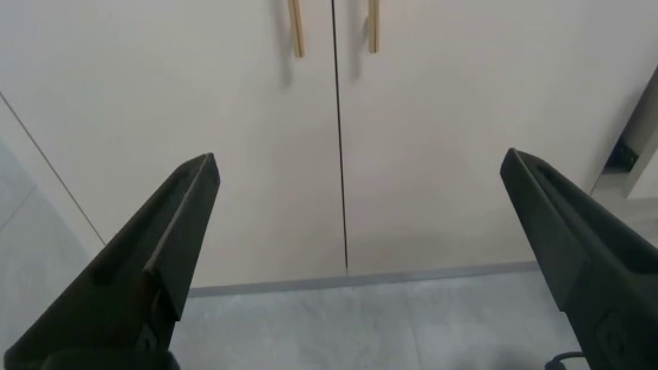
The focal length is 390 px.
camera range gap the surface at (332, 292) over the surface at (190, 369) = 11.3 cm
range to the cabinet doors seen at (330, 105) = 47.5 cm
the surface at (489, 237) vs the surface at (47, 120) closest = the surface at (47, 120)
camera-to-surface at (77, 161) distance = 50.2 cm
